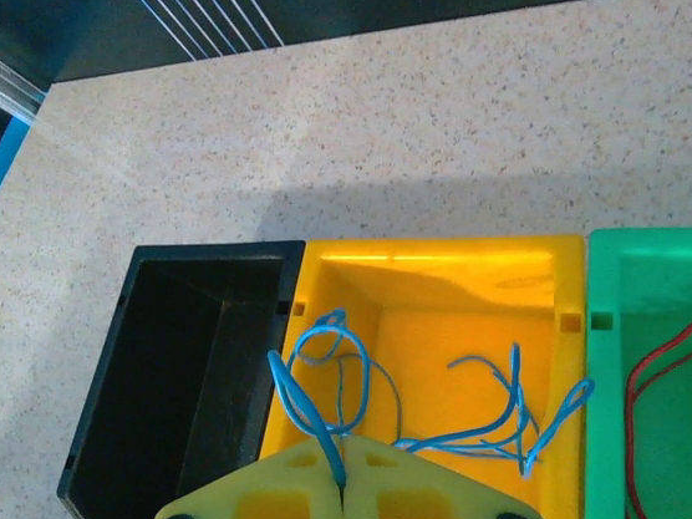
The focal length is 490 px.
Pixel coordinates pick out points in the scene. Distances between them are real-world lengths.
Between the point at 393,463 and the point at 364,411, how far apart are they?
0.568 ft

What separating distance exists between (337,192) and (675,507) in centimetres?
25.0

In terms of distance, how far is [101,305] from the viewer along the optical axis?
40.6 centimetres

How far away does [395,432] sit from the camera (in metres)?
0.255

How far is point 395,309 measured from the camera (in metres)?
0.280

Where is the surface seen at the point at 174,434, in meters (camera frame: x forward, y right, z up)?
(0.300, -0.108, -0.111)

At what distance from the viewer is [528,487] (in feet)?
0.720

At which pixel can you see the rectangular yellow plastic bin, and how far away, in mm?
(434, 288), 233 mm

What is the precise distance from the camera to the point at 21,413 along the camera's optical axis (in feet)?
1.307

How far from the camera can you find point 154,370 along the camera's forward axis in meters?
0.288

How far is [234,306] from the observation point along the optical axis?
0.337 meters

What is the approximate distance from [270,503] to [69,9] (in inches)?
21.70

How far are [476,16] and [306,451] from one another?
0.349 metres

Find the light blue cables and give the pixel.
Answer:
[304,410]

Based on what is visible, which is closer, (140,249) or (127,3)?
(140,249)

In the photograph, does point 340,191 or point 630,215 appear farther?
point 340,191

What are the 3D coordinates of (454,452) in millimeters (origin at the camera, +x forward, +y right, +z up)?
(237, 54, -95)

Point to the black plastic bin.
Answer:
[174, 350]

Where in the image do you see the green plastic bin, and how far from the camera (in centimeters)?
(634,288), 19.5 centimeters

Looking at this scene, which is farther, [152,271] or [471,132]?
[471,132]

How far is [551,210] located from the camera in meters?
0.270
